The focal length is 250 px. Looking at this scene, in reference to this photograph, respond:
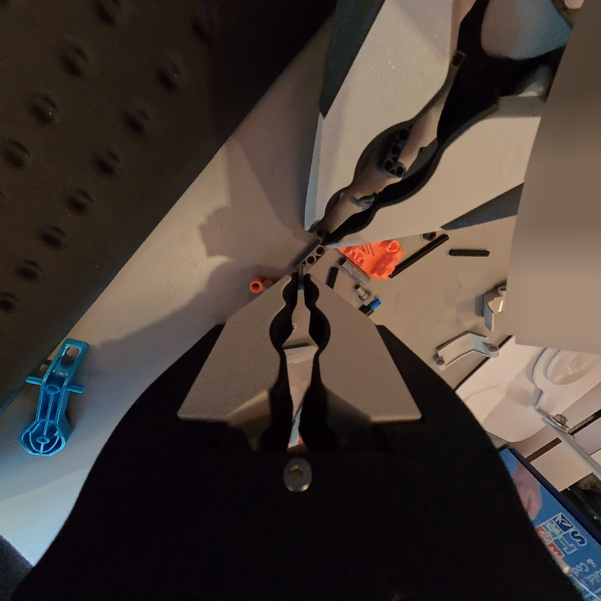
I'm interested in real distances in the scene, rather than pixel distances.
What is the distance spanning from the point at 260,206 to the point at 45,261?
0.106 meters

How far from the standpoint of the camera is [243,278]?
16.1 centimetres

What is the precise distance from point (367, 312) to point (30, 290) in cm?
19.0

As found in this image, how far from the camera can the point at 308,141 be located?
5.33 inches

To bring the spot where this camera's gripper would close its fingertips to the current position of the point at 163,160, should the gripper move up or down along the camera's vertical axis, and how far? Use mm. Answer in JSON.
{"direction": "up", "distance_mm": 48}

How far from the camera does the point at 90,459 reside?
0.655 ft

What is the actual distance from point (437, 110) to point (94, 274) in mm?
205

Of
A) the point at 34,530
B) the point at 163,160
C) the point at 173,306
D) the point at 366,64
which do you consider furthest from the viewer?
the point at 34,530

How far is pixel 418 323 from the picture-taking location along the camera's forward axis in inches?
8.06

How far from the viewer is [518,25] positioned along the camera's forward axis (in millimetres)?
69

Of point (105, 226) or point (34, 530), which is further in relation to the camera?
point (34, 530)

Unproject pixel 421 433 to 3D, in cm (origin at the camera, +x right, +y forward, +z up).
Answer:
(2.9, 6.1, -3.2)

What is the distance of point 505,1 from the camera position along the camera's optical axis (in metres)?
0.067

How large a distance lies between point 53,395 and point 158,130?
0.545ft

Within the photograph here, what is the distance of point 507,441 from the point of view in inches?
12.35

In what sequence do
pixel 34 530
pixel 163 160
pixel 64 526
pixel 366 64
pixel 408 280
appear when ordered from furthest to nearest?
pixel 34 530 > pixel 408 280 > pixel 163 160 > pixel 366 64 > pixel 64 526

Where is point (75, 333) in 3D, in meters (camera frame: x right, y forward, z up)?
(-0.138, 0.155, -0.020)

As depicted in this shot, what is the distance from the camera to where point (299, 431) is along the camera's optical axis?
21.8cm

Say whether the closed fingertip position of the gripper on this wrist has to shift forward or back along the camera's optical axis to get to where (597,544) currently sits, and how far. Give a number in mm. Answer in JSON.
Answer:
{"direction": "forward", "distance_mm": 78}

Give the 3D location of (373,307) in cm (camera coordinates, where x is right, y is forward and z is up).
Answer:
(5.3, 18.2, -0.5)

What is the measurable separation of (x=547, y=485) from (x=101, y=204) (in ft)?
1.502

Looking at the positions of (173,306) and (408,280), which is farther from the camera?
(408,280)

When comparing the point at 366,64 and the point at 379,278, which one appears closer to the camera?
the point at 366,64

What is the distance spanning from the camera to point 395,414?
64mm

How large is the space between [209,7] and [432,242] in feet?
0.534

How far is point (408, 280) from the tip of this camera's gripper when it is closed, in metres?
0.086

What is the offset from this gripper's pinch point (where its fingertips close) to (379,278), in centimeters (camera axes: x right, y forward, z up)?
(5.3, 1.9, 0.0)
